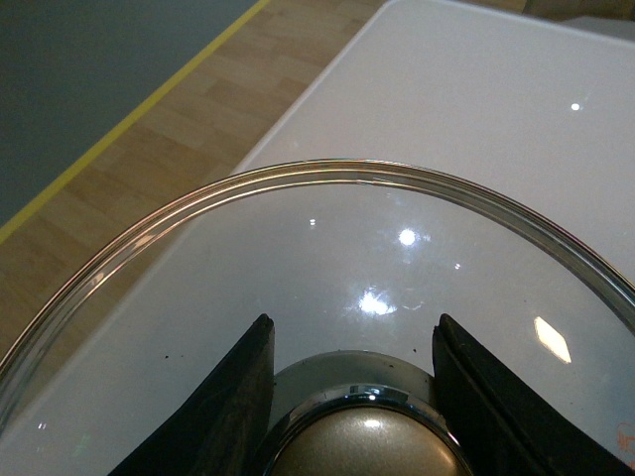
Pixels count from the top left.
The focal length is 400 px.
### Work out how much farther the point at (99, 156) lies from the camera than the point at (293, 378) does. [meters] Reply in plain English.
The point at (99, 156) is farther by 1.308 meters.

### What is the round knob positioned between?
The knob is between your two black gripper fingers.

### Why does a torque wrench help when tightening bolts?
It lets you tighten a bolt to a set torque, so it is neither too loose nor too tight.

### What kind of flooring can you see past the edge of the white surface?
There is a brown wood-look floor, with a yellow stripe separating it from a dark grey area.

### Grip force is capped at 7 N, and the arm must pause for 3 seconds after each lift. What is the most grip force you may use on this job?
7 N.

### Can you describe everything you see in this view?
Two black gripper fingers are on either side of the knob of a clear, round lid with a metal rim. Behind and beneath the lid is a glossy white surface with bright light reflections. Beyond it are a wood-look floor, a yellow stripe and a dark grey area.

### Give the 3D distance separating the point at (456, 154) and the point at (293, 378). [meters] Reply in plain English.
Close to 0.343 meters.

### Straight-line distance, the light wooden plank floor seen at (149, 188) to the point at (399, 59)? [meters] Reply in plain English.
Around 1.059 meters, point to point.

